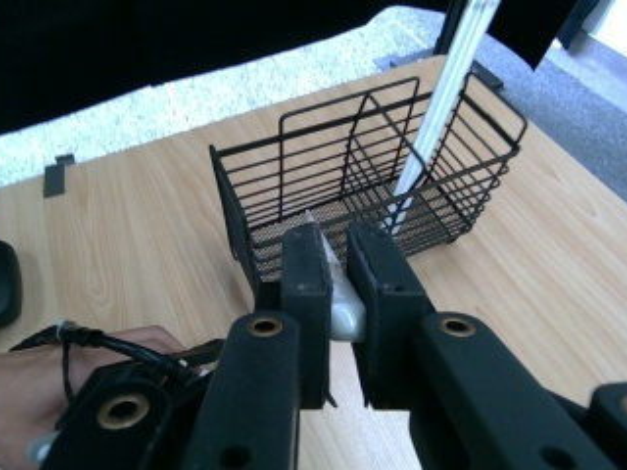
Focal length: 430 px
<question>What is the depth value of the surface at x=161, y=257?
a: 14.6 centimetres
b: 23.8 centimetres
c: 38.9 centimetres</question>
<answer>c</answer>
<question>Need to know how much deeper the surface at x=296, y=65 is than the surface at x=24, y=402.
a: 137.7 centimetres
b: 63.6 centimetres</question>
<answer>a</answer>
<question>Compute the depth of the surface at x=428, y=141 in camera coordinates.
a: 53.8 centimetres
b: 33.0 centimetres</question>
<answer>b</answer>
<question>Give the 3D distance separating the surface at x=161, y=257 and the surface at x=524, y=300.
a: 10.1 centimetres
b: 32.4 centimetres
c: 22.0 centimetres
d: 14.9 centimetres</question>
<answer>b</answer>
<question>how far away is the surface at x=24, y=220 from the camera in this shot
a: 20.0 centimetres
b: 40.8 centimetres
c: 83.2 centimetres</question>
<answer>b</answer>
<question>At what distance from the camera does the surface at x=524, y=300 appear?
a: 37.4 centimetres
b: 64.1 centimetres</question>
<answer>a</answer>
